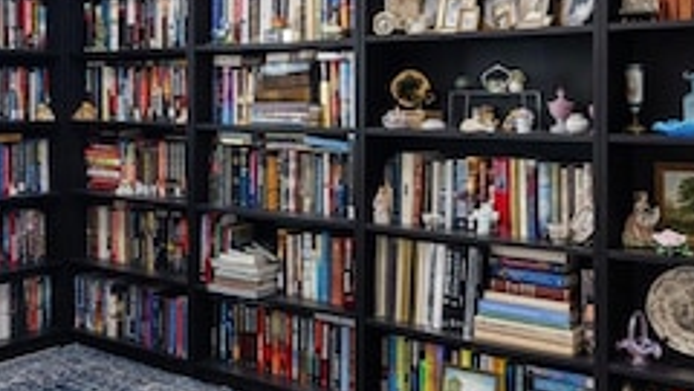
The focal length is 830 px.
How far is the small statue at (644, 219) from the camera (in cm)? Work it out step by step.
Opposite edges: (648, 191), (637, 249)
Actual size ≈ 17.9 cm
Apparent size = √((648 − 637)² + (249 − 191)²) = 59 px
Distance = focal length × actual size ÷ apparent size = 830 × 17.9 ÷ 59 = 251.8 cm
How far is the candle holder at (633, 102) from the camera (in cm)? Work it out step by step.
Opposite edges: (635, 62), (635, 134)
Actual size ≈ 21.9 cm
Apparent size = 134 − 62 = 72 px
Distance = focal length × actual size ÷ apparent size = 830 × 21.9 ÷ 72 = 252.5 cm
